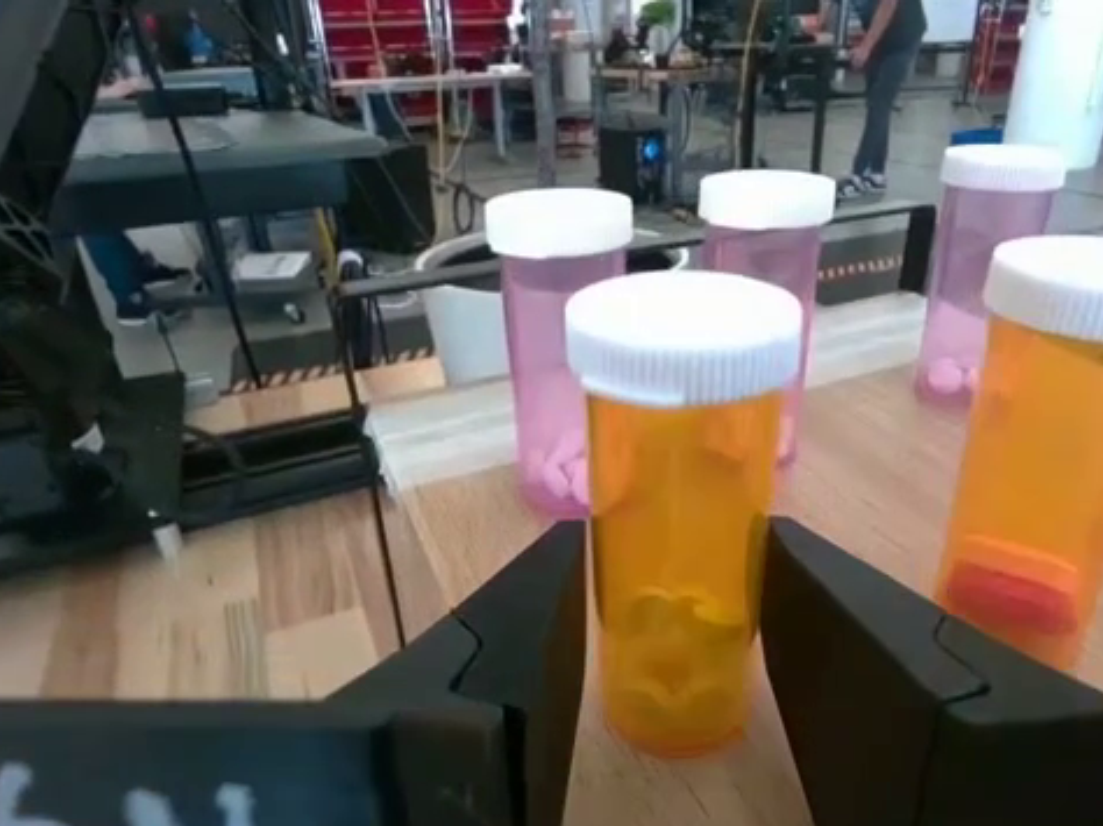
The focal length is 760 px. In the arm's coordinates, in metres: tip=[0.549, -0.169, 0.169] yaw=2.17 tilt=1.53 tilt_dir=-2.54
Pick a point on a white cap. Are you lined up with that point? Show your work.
White cap: at (682, 343)
Going straight down, the gripper lands at: (675, 549)
Gap right in the picture ≈ -0.001 m
Gap up in the picture ≈ -0.015 m (measured parallel to the ground, though from here the point appears above the landing spot)
Picture right, in the arm's axes = (cos(yaw), sin(yaw)) = (cos(2.17), sin(2.17)) = (-0.564, 0.826)
Picture up, in the arm's axes = (-sin(yaw), cos(yaw)) = (-0.826, -0.564)
Move = gap right × picture right + gap up × picture up = -0.001 × (-0.564, 0.826) + (-0.015) × (-0.826, -0.564) = (0.013, 0.008) m
Goal = tip + move = (0.549, -0.169) + (0.013, 0.008) = (0.562, -0.161) m
Distance to move = √(0.013² + 0.008²) = 0.015 m
Lined up (within 0.02 m)? 0.015 < 0.02, so yes
